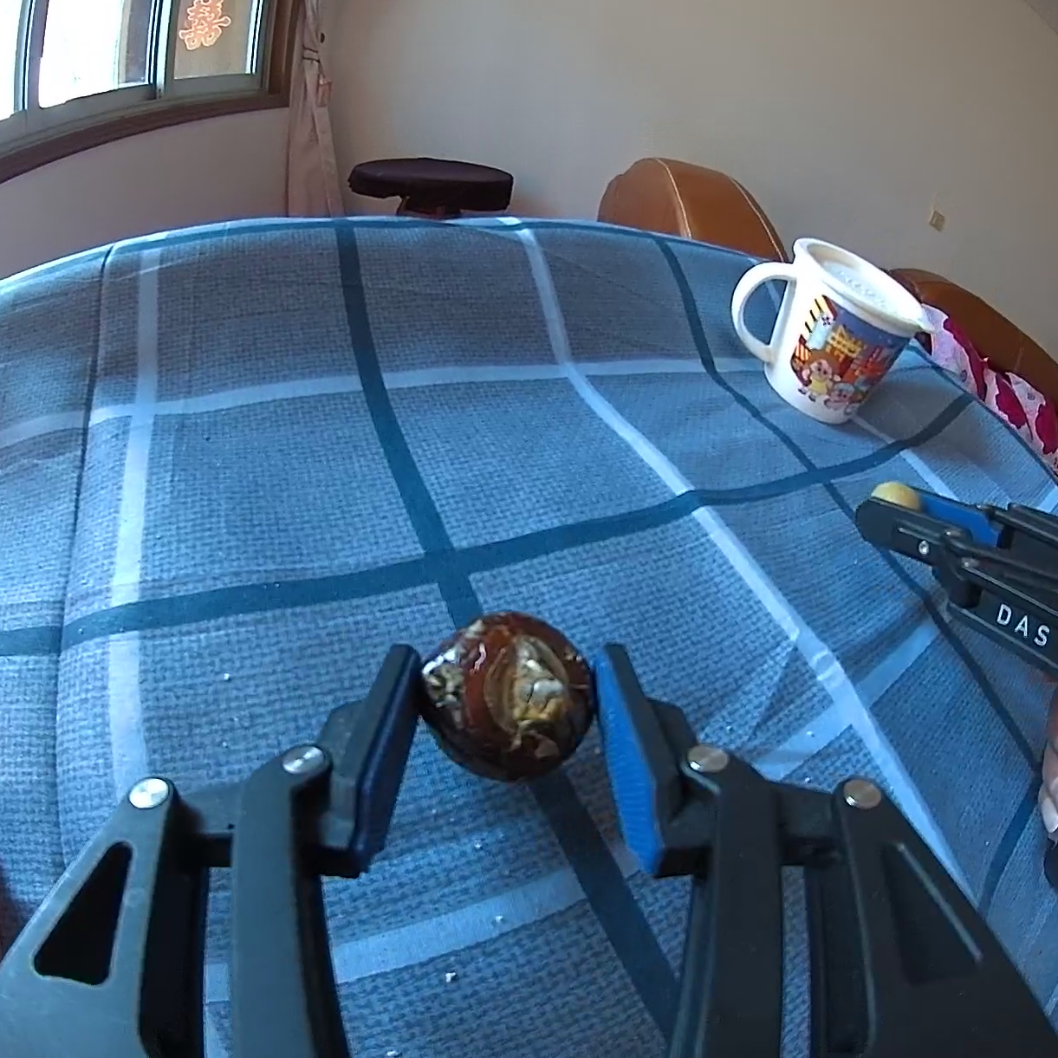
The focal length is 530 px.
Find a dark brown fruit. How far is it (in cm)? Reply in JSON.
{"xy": [509, 688], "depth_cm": 10.5}
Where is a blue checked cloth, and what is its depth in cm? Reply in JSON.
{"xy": [142, 500], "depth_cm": 15.7}
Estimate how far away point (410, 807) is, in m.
0.115
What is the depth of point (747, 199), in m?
1.045
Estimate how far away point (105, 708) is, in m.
0.109
